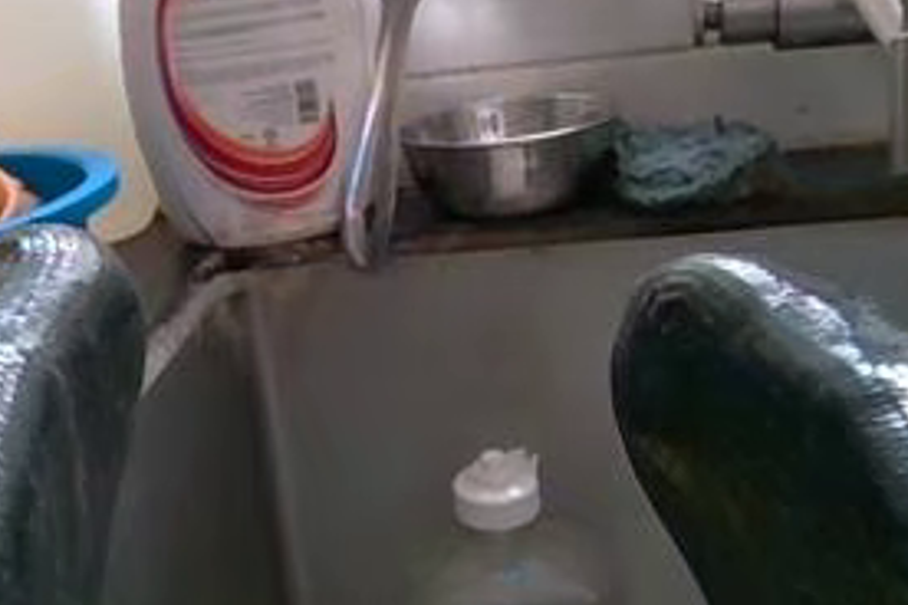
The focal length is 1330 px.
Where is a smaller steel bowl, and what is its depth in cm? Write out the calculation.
Position in the image: (508, 152)
Edge pixels: (412, 168), (611, 146)
Apparent span = sqrt((611 - 412)^2 + (168 - 146)^2) = 200 px
Real span ≈ 7.4 cm
Depth = focal length * real span / apparent span = 1330 * 7.4 / 200 = 49.2 cm
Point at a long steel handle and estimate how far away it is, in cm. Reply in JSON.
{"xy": [370, 192], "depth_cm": 49.9}
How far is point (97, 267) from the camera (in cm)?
9.7
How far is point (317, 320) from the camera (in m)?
0.511
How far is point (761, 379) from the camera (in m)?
0.081
